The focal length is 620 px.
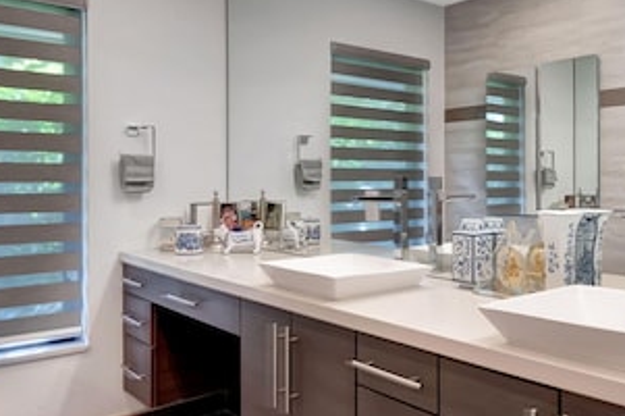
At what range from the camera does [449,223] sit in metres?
2.26

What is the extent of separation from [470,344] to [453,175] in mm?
977

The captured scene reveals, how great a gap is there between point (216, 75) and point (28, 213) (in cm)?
115

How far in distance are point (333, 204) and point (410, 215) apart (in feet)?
1.83

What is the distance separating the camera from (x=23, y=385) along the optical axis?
2847 mm

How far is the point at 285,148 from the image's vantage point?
120 inches

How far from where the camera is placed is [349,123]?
2700mm

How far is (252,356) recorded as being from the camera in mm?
2106

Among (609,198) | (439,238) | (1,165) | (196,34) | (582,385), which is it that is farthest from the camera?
(196,34)

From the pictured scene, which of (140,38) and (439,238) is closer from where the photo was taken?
(439,238)

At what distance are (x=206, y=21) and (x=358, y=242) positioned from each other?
148 centimetres

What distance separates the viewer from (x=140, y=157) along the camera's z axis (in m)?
3.04

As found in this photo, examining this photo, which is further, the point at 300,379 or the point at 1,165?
the point at 1,165

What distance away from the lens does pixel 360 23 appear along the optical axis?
2.61m

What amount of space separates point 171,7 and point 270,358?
78.5 inches

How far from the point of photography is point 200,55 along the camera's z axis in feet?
10.8

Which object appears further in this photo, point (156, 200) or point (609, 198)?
point (156, 200)

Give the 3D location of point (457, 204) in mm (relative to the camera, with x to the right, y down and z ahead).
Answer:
(539, -16, 2231)

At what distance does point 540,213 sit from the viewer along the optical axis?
1834 mm

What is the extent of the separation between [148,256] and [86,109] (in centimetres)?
74

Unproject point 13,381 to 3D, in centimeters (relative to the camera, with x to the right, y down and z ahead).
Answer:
(-125, 72, 283)

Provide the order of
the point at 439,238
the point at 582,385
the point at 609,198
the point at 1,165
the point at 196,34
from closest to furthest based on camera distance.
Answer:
the point at 582,385 → the point at 609,198 → the point at 439,238 → the point at 1,165 → the point at 196,34

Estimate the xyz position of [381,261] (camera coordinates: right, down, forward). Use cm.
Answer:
(27, 19, 235)
